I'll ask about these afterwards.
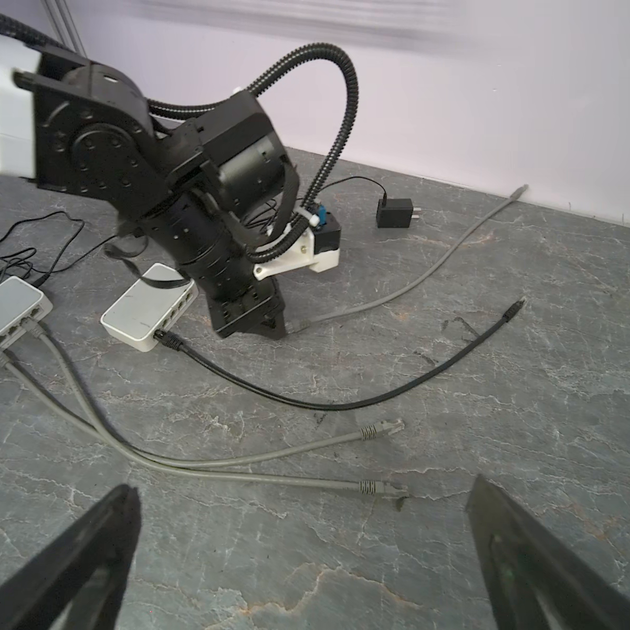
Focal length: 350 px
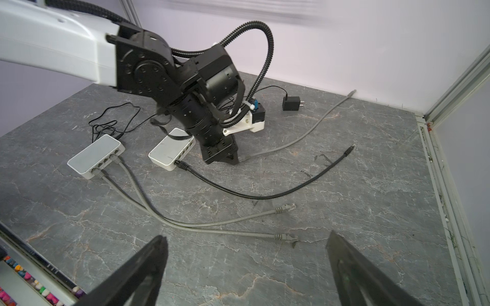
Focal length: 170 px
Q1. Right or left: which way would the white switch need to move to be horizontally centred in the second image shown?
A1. right

